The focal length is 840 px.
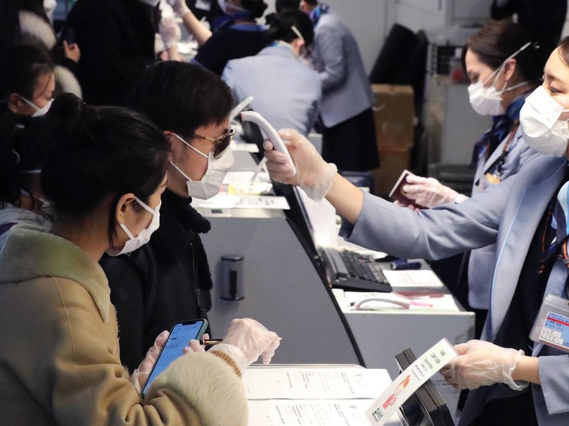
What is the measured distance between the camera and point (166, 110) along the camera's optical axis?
6.81 ft

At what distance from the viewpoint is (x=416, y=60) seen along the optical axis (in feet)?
27.9

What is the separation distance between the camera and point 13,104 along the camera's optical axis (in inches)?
122

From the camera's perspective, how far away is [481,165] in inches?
137

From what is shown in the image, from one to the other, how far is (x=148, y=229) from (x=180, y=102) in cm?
55

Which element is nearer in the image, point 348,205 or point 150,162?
point 150,162

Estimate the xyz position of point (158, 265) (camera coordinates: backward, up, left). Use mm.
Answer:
(-1930, -120, 287)

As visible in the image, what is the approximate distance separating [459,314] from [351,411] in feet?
4.91

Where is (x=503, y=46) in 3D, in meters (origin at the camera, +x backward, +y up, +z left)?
(-3.47, 0.69, -0.91)

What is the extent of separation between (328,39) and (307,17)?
102cm

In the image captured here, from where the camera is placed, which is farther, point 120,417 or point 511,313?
point 511,313

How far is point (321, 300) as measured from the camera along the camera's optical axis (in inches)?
114

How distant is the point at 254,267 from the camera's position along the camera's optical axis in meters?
2.90

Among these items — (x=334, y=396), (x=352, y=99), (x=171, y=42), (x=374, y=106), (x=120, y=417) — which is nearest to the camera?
(x=120, y=417)

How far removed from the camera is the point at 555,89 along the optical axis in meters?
2.12

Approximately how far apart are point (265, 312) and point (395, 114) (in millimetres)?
5105

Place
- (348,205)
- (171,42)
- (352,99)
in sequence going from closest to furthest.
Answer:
(348,205)
(171,42)
(352,99)

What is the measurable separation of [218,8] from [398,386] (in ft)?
17.6

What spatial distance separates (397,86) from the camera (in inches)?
316

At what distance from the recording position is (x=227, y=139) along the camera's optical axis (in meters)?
2.14

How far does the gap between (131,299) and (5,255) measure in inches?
16.1

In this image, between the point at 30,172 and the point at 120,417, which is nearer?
the point at 120,417

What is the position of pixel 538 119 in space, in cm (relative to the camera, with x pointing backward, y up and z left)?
(-213, 24, -65)
